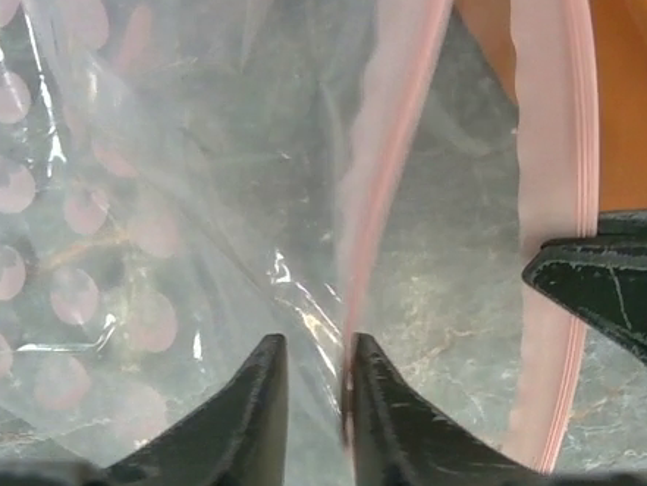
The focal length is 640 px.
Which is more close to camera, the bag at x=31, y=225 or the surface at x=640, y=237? The surface at x=640, y=237.
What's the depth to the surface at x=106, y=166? 0.291 metres.
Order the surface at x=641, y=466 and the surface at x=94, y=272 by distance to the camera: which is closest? The surface at x=94, y=272.
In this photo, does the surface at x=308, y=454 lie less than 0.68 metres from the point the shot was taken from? Yes.
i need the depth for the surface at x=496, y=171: 0.314 metres.
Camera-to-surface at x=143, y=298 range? 0.300 metres.
